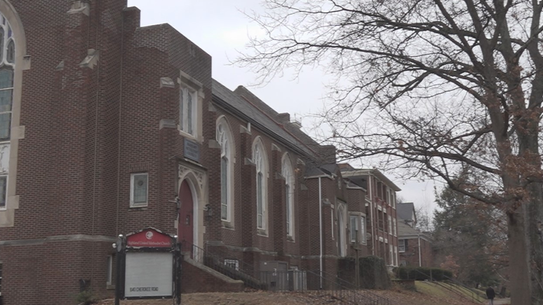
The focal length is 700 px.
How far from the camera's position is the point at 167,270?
1789 cm

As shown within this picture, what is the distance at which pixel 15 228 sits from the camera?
22955 millimetres

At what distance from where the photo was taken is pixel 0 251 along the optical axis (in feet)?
75.2

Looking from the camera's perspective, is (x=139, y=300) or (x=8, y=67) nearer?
(x=139, y=300)

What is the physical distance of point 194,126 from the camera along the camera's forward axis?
2652 cm

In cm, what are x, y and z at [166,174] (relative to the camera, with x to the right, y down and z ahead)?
(-356, 74, 2374)

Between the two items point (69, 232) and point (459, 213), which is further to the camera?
point (459, 213)

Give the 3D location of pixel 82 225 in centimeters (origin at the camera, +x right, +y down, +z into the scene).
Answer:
(-588, 228, 2198)

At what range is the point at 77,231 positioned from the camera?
861 inches

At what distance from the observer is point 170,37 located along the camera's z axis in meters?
24.8

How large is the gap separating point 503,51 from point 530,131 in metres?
3.08

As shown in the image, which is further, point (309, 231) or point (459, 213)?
point (459, 213)

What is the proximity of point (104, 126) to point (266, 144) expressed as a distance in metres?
13.6

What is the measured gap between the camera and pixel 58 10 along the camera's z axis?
24158mm

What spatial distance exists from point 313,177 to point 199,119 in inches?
614

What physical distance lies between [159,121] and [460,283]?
2139 inches

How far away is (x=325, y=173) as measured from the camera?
137 ft

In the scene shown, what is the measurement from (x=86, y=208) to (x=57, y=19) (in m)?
6.76

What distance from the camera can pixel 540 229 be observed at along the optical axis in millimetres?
26701

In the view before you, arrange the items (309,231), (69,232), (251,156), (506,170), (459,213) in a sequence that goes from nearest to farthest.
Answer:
(506,170)
(69,232)
(251,156)
(309,231)
(459,213)

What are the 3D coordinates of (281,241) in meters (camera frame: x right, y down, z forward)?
(0.51, 4.54, 35.20)

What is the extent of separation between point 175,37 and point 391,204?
146 ft

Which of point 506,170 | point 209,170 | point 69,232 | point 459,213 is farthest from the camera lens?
point 459,213
